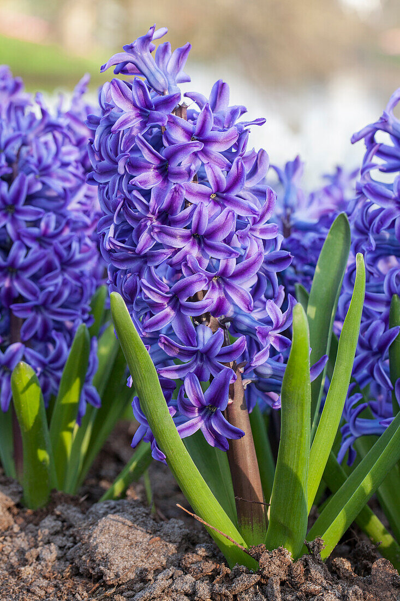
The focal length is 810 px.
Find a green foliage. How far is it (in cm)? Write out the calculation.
Pixel: (173, 439)
Edge pixels: (111, 296), (233, 564)
Span in the image = √((233 - 111)² + (564 - 296)²) = 294 px
Real span ≈ 11.5 cm
Depth = focal length × real span / span in the image = 810 × 11.5 / 294 = 31.7 cm
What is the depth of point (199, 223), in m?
0.311
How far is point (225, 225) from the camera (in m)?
0.314
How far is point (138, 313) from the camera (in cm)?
33.4
